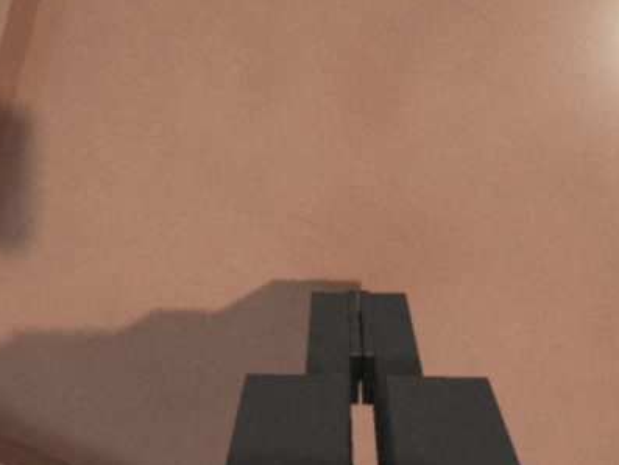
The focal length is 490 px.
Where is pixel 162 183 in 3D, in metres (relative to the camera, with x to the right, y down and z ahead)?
(-0.042, -0.014, 0.140)

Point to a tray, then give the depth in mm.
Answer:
(427,150), 129 mm

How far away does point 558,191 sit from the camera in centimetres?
12.8

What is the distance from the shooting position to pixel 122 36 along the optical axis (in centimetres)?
13.1

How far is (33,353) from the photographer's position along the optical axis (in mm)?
161

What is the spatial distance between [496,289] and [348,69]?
7.4cm

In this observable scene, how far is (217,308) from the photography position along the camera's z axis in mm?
149

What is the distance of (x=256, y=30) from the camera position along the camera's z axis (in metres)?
0.13

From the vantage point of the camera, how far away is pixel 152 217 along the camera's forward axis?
0.471 ft

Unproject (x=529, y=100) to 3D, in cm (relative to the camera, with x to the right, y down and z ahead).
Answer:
(5.6, -3.4, 12.3)

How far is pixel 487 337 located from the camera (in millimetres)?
142

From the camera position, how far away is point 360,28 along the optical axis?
123mm

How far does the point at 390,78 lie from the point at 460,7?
0.077ft
